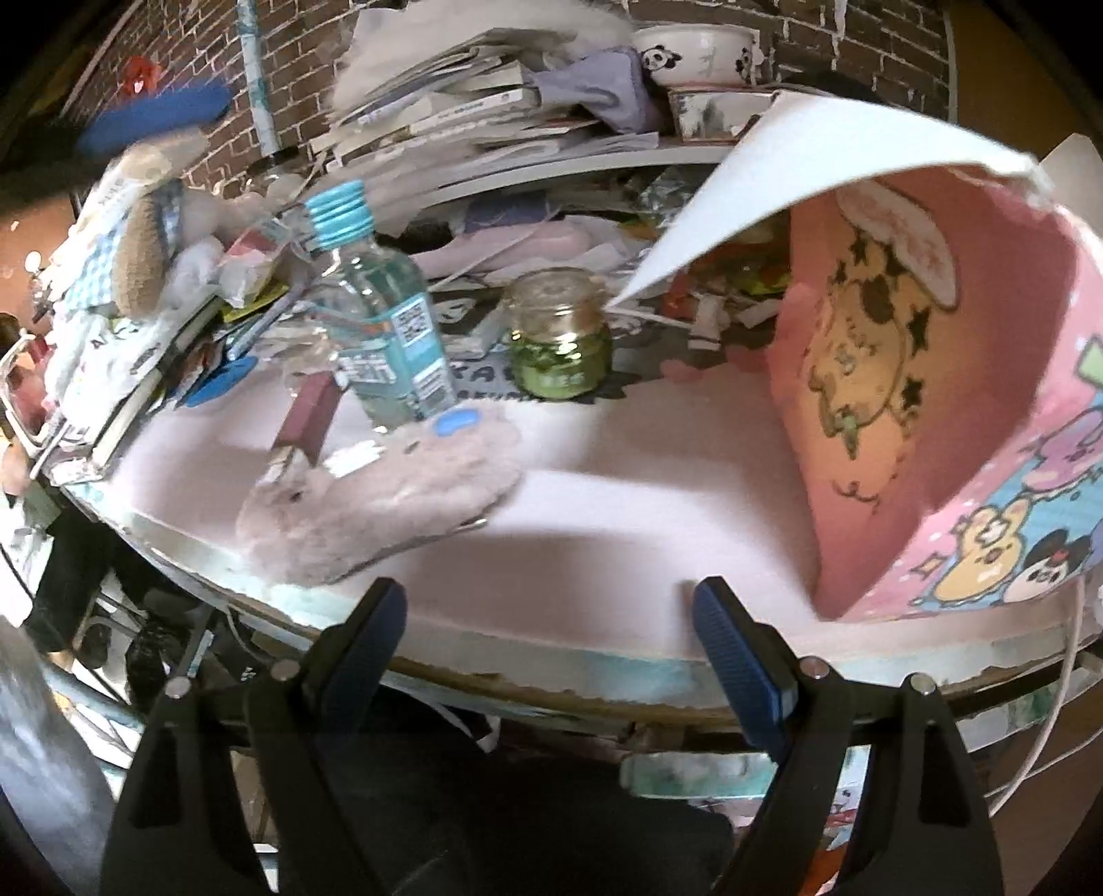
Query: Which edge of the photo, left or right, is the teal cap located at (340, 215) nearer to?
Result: left
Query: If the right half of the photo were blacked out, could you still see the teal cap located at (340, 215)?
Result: yes
